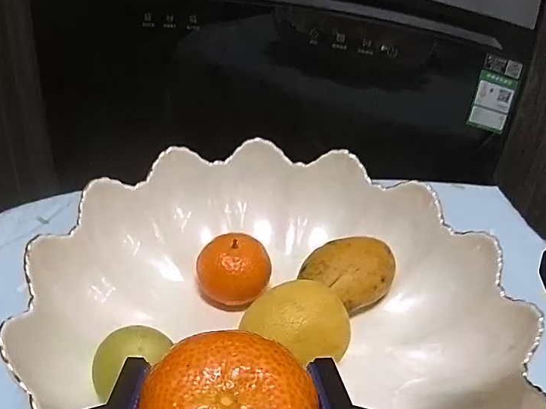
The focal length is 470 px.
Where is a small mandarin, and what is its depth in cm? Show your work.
Location: (234, 269)
Edge pixels: (202, 297), (261, 243)
Span in pixels = √((261 - 202)² + (297 - 243)²) = 80 px
Physical span ≈ 5.0 cm
Depth = focal length · physical span / span in pixels = 470 · 5.0 / 80 = 29.4 cm
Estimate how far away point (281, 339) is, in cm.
22.5
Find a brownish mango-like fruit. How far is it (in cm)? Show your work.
Location: (348, 273)
Edge pixels: (321, 245), (387, 293)
Span in pixels = √((387 - 321)² + (293 - 245)²) = 82 px
Physical span ≈ 5.2 cm
Depth = focal length · physical span / span in pixels = 470 · 5.2 / 82 = 29.8 cm
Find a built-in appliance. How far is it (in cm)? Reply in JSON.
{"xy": [280, 71], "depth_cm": 48.1}
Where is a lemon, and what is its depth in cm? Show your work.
Location: (296, 320)
Edge pixels: (261, 295), (348, 345)
Span in pixels = √((348 - 261)² + (345 - 295)²) = 100 px
Physical span ≈ 5.3 cm
Depth = focal length · physical span / span in pixels = 470 · 5.3 / 100 = 24.9 cm
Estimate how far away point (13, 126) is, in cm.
59.9
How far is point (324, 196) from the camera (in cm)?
32.9
